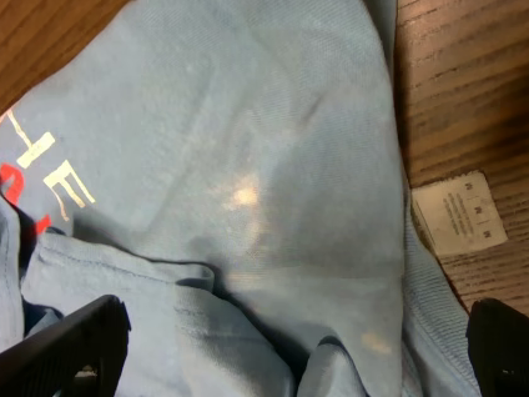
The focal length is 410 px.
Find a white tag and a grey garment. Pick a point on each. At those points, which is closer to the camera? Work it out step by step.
White tag: pixel (459, 221), depth ≈ 13.6 cm
Grey garment: pixel (198, 149), depth ≈ 15.7 cm
Compare the depths: 13.6 < 15.7
Closer: white tag
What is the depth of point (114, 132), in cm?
16.8
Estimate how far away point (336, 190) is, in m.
0.144
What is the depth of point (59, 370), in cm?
6.9
